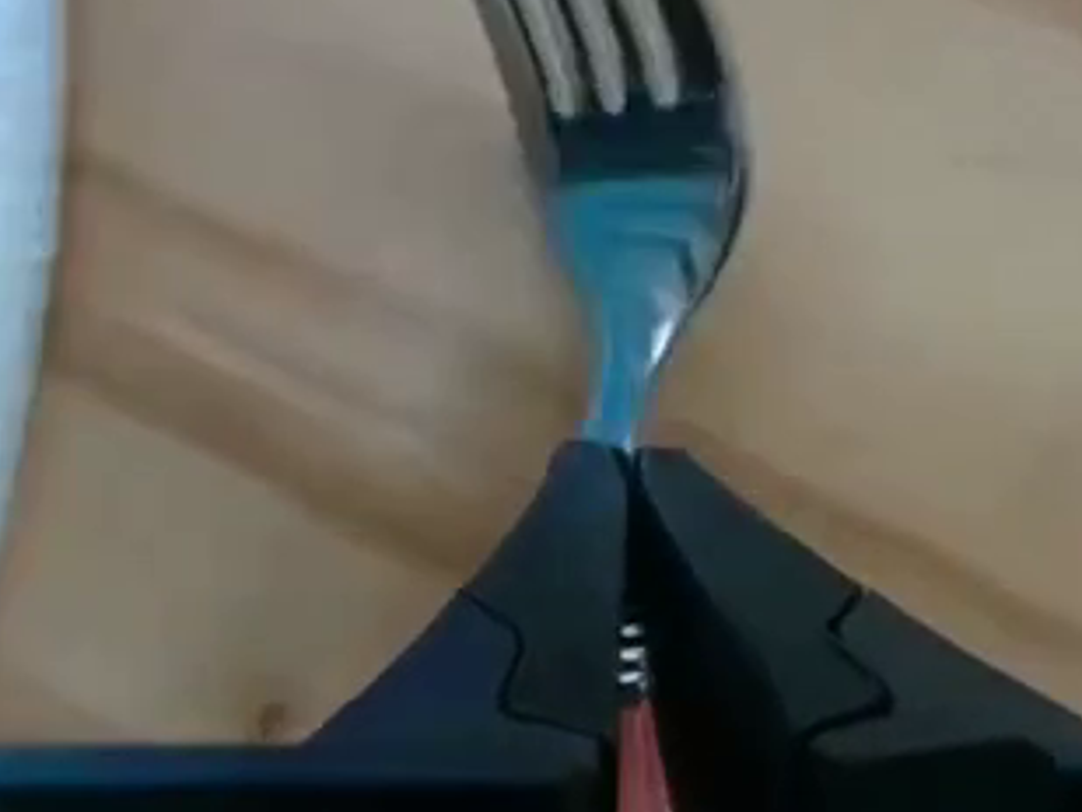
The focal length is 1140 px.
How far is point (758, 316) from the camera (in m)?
0.12
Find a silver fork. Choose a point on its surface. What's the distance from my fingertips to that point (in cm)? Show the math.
Where the fingertips would meet: at (651, 506), depth ≈ 10.9 cm
Silver fork: at (600, 113), depth ≈ 11.4 cm
Ahead = object depth - fingertip depth = 11.4 - 10.9 = 0.5 cm
Right of the fingertips ≈ -0.5 cm
Down from the fingertips ≈ -3.8 cm
Total distance = √(ahead² + right² + down²) = √(0.5² + (-0.5)² + (-3.8)²) = 3.9 cm
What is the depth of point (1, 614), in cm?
12.3
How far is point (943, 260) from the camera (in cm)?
11.4
